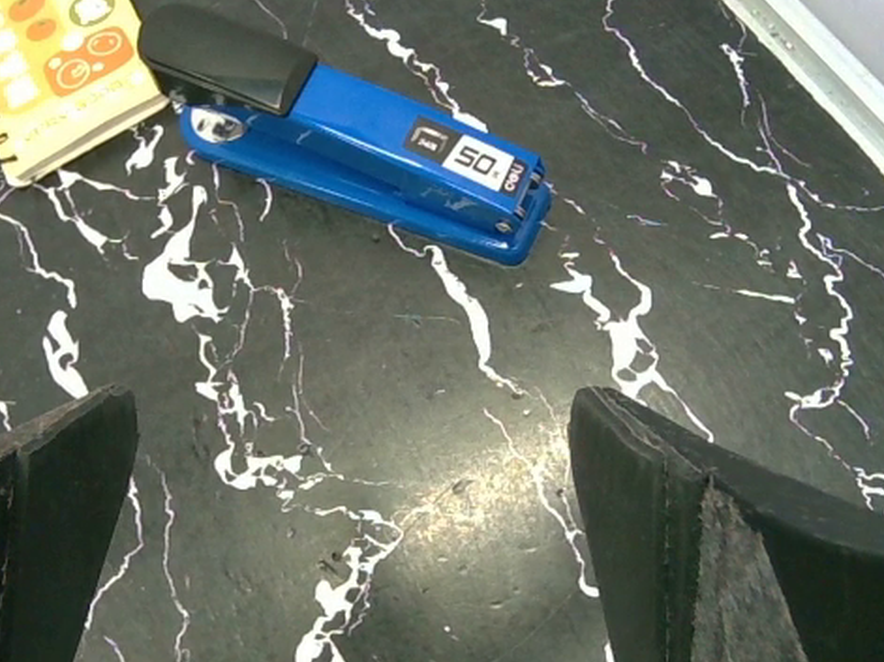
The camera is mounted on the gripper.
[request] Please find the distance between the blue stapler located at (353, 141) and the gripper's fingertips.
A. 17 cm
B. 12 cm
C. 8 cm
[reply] B.
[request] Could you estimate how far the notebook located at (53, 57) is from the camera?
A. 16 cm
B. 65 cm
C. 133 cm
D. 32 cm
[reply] D.
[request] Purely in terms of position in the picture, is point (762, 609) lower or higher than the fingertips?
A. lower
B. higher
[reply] A.
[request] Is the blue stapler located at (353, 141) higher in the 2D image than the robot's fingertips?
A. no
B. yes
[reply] B.
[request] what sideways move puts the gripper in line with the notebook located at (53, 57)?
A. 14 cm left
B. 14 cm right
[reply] A.
